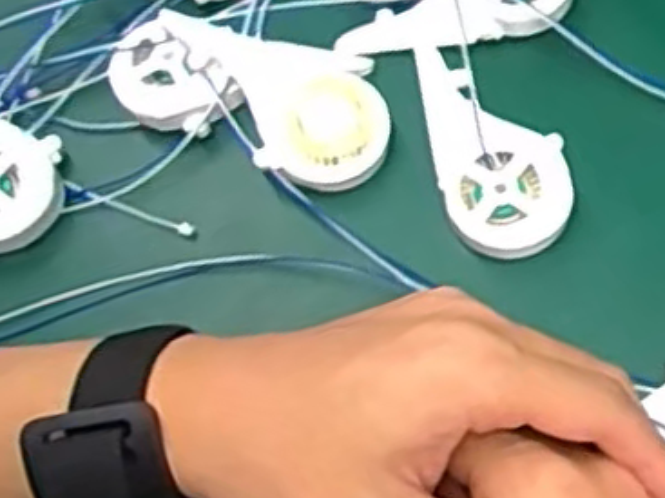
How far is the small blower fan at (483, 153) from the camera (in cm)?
39.6
